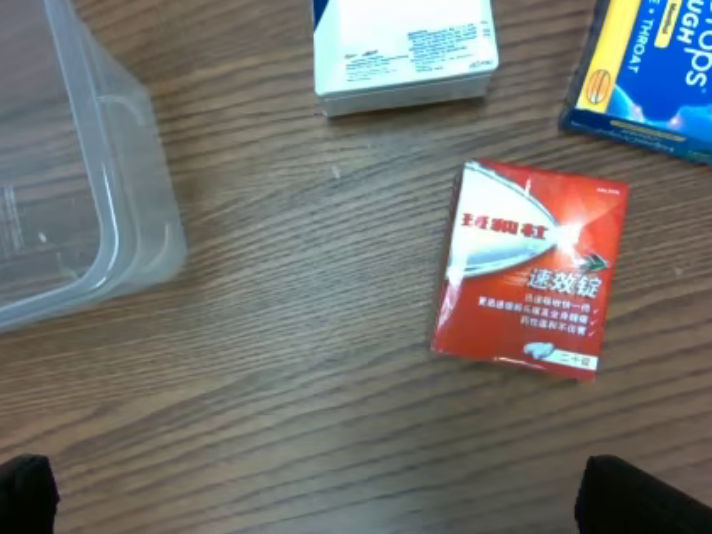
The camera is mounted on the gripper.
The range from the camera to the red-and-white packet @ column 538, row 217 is twenty-four centimetres.
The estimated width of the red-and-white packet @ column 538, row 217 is seven centimetres.
